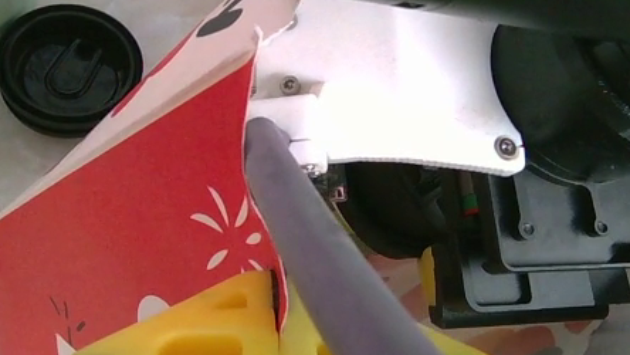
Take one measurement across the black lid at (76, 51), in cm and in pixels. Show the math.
True size ≈ 9.0 cm
Opposite edges: (14, 114), (111, 17)
Size in the image = √((111 − 14)² + (114 − 17)²) = 137 px
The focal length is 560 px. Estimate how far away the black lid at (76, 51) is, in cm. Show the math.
Depth = focal length × true size ÷ size in the image = 560 × 9.0 ÷ 137 = 36.8 cm
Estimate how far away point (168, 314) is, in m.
0.076
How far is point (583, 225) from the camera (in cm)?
15.3
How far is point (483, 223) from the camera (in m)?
0.151
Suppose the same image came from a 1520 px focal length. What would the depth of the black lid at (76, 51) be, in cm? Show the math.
Depth = focal length × true size ÷ size in the image = 1520 × 9.0 ÷ 137 = 99.9 cm
